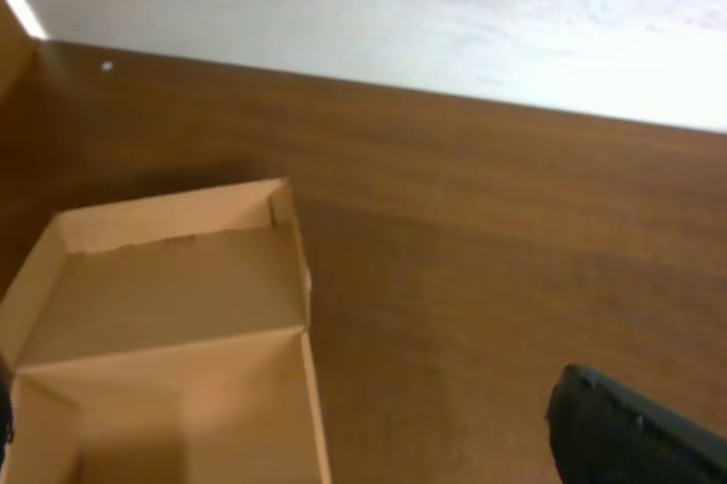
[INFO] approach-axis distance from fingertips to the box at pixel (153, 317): 244 mm.
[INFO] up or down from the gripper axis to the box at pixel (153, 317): Down.
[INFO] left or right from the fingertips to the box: Left.
